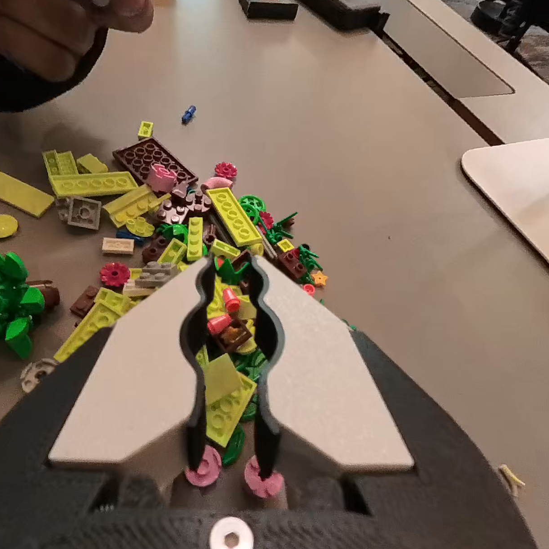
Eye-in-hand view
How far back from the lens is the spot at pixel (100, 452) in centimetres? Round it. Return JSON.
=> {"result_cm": 6}
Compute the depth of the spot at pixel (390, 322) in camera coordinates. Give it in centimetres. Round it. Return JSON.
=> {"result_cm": 22}
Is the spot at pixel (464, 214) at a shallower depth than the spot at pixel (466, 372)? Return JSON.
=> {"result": false}
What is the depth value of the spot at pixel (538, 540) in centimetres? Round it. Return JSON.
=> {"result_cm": 17}
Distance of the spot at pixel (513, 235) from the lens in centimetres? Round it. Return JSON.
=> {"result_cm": 29}
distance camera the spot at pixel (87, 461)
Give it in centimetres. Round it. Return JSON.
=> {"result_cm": 6}
